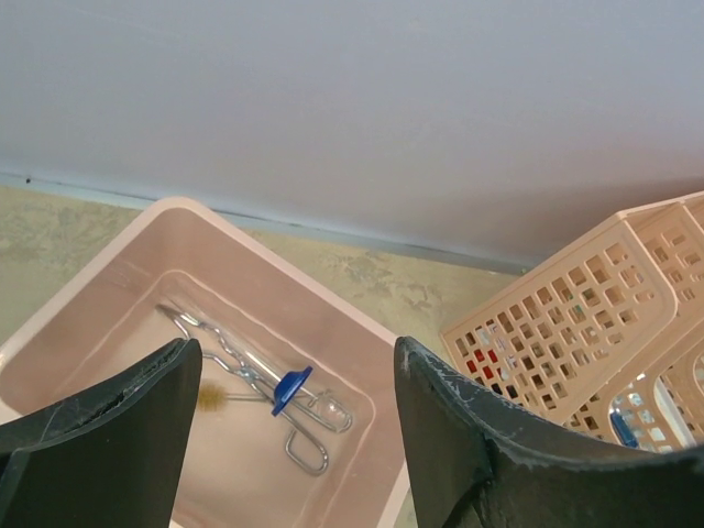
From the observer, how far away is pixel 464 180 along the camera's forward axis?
1.734 feet

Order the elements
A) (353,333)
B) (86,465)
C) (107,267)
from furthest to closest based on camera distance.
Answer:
(353,333), (107,267), (86,465)

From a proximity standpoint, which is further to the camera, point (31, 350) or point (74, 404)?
point (31, 350)

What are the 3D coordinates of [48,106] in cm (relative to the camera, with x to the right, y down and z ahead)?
(-28.5, -14.8, 42.3)

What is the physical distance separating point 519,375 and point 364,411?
16.7 centimetres

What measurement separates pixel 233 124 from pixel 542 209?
37.3cm

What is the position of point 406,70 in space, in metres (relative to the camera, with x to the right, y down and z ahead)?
(0.044, -0.160, 0.396)

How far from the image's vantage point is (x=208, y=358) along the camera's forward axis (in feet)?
1.539

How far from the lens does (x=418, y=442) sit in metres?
0.114

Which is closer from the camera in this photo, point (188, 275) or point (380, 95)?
point (380, 95)

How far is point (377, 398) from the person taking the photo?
466 millimetres

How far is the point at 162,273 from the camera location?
1.494ft

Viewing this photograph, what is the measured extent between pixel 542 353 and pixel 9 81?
558mm

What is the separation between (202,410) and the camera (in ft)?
1.473

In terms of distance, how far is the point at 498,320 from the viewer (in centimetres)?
50.8

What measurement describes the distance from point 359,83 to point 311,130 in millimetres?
72

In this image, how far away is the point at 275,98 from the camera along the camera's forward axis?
1.381 feet

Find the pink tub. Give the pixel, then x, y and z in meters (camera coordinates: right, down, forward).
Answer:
(67,295), at (-0.202, 0.022, 0.320)
